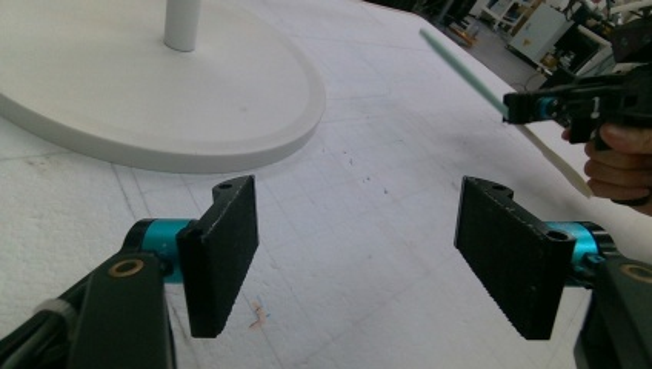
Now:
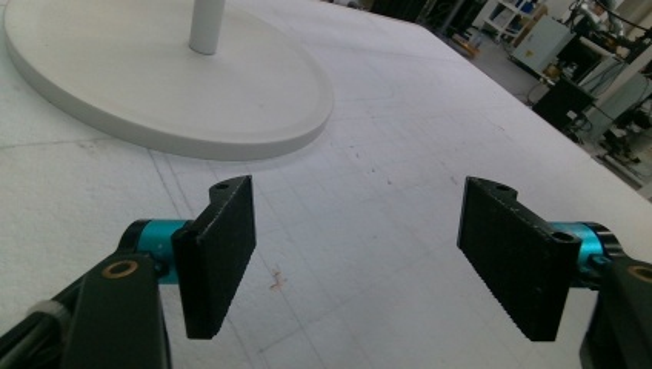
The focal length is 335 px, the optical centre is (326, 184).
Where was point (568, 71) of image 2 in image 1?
[565, 60]
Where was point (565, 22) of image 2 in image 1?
[563, 10]
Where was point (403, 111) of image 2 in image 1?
[400, 109]
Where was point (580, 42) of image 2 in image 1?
[578, 30]
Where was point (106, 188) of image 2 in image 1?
[58, 214]
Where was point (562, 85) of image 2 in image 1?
[559, 74]
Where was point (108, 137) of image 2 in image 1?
[64, 151]
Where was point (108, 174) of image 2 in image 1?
[61, 196]
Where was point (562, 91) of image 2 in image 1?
[559, 81]
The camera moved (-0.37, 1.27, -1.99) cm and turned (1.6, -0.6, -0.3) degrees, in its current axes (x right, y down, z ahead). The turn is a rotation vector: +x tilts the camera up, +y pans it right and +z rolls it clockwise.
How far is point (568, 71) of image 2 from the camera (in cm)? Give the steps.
In image 1: (565, 60)
Lens distortion: small
Without the rotation = (565, 60) rotated by (-1.6, 0.6, 0.3) degrees = (569, 71)
Disparity in x = 569 − 568 = 1 px, too small to triangulate
Depth by eye ≈ 387.2 cm
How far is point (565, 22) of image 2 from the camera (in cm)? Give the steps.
In image 1: (563, 10)
Lens distortion: small
Without the rotation = (563, 10) rotated by (-1.6, 0.6, 0.3) degrees = (566, 22)
Disparity in x = 566 − 565 = 1 px, too small to triangulate
Depth by eye ≈ 400.2 cm
